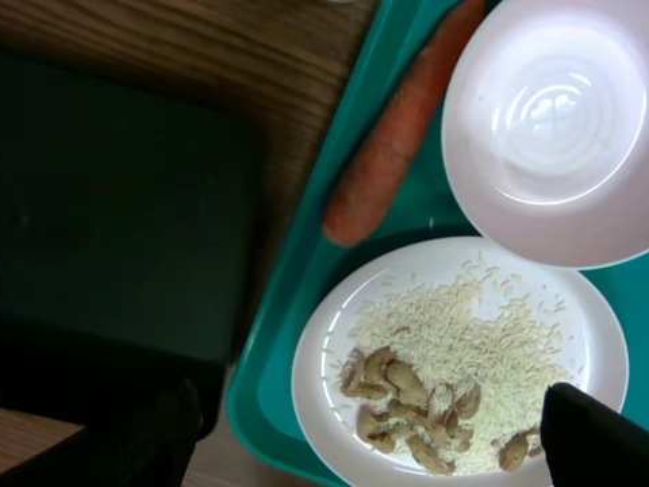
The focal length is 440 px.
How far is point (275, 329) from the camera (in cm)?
25.4
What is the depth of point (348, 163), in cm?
21.7
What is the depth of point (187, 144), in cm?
22.3
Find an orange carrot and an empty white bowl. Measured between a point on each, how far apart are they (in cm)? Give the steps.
Orange carrot: at (384, 141), depth ≈ 19.7 cm
Empty white bowl: at (601, 123), depth ≈ 21.2 cm
Gap across the image ≈ 10.6 cm
Depth gap = 21.2 − 19.7 = 1.5 cm
Straight-line distance = √(gap across the image² + depth gap²) = √(10.6² + 1.5²) = 10.7 cm
